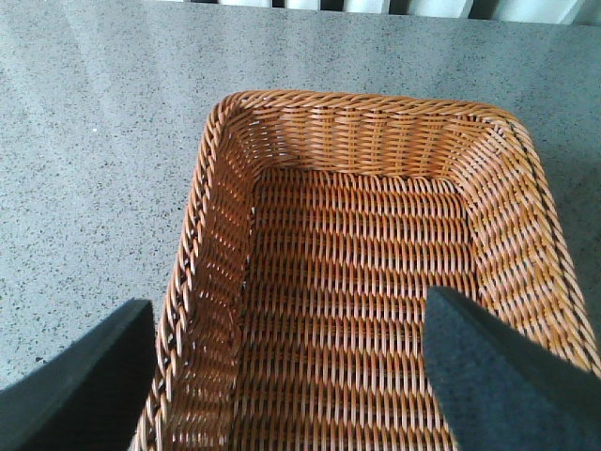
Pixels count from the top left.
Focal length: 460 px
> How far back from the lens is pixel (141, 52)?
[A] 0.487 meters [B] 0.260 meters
[A] 0.487 meters
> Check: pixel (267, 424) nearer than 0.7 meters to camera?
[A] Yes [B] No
[A] Yes
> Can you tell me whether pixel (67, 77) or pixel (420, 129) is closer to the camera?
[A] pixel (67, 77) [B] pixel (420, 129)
[B] pixel (420, 129)
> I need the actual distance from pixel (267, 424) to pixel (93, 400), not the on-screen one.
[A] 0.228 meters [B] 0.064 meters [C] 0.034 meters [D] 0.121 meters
[A] 0.228 meters
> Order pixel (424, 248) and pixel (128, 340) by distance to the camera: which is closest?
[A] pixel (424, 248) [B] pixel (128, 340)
[B] pixel (128, 340)
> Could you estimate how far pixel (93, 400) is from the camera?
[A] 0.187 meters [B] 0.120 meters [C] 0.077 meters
[C] 0.077 meters
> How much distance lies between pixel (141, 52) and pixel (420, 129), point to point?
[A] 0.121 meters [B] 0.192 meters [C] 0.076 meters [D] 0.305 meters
[D] 0.305 meters
